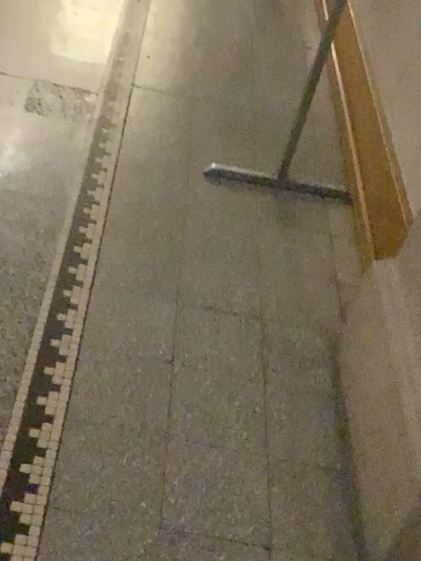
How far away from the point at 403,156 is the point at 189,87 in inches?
31.8

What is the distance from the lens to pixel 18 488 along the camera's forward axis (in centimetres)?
164

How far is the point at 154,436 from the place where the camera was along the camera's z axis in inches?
70.9

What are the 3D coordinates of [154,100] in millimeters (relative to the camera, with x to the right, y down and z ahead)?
(-172, -554, 2801)

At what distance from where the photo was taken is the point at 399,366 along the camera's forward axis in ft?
5.78

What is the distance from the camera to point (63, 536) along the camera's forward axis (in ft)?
5.22

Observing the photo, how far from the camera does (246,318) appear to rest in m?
2.12

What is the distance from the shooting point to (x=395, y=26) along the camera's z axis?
9.03 ft

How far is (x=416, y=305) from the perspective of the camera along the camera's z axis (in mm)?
1762

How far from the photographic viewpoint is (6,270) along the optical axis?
2.05 metres

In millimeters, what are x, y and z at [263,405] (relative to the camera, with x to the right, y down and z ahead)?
(108, 254, 1930)

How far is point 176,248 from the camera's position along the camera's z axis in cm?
226

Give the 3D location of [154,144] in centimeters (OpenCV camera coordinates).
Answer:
(-16, -39, 260)
